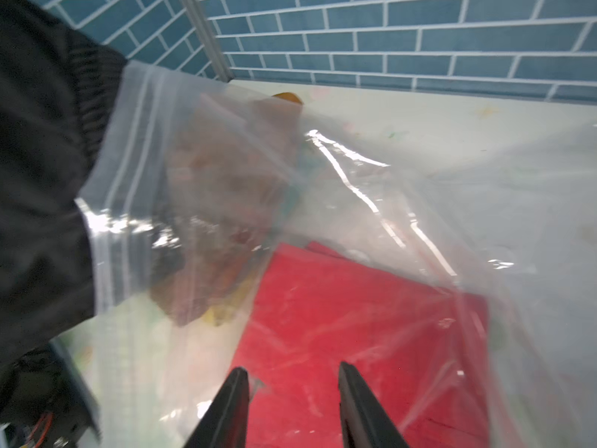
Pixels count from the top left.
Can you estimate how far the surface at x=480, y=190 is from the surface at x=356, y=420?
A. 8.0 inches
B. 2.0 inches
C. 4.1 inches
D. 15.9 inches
D
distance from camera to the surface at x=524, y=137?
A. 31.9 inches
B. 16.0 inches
B
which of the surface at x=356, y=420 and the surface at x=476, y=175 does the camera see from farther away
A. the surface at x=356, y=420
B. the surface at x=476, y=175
B
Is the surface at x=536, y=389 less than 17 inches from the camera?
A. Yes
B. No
A
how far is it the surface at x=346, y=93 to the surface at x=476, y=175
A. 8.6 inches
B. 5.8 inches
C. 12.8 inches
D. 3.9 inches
C
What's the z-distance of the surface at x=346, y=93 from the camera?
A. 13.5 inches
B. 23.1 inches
B
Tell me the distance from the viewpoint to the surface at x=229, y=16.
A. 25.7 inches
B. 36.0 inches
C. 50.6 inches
A
